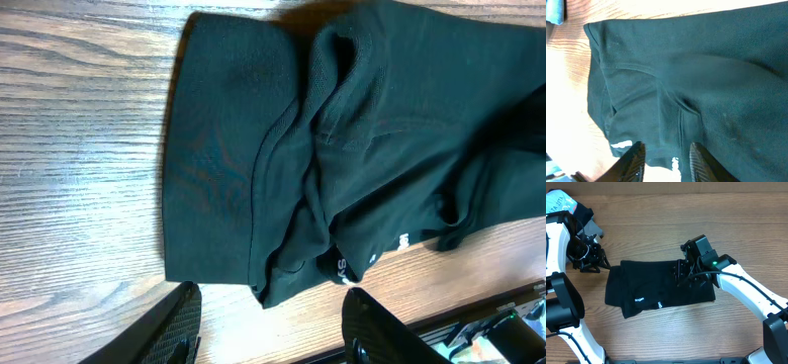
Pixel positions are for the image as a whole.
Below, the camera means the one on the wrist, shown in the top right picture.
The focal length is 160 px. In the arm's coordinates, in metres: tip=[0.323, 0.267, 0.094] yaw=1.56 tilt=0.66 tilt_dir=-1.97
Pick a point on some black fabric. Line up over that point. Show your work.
Black fabric: at (718, 75)
Where the gripper would land: (723, 107)
Gap right in the image ≈ -0.002 m
Gap up in the image ≈ 0.035 m
Image right, in the arm's axes = (cos(yaw), sin(yaw)) = (cos(1.56), sin(1.56)) = (0.011, 1.000)
Image up, in the arm's axes = (-sin(yaw), cos(yaw)) = (-1.000, 0.011)
Move = gap right × image right + gap up × image up = -0.002 × (0.011, 1.000) + 0.035 × (-1.000, 0.011) = (-0.035, -0.002) m
New position = tip + move = (0.323, 0.267) + (-0.035, -0.002) = (0.288, 0.265) m
Length of the move = √((-0.035)² + (-0.002)²) = 0.035 m
Lined up already (within 0.02 m)? 0.035 ≥ 0.02, so no
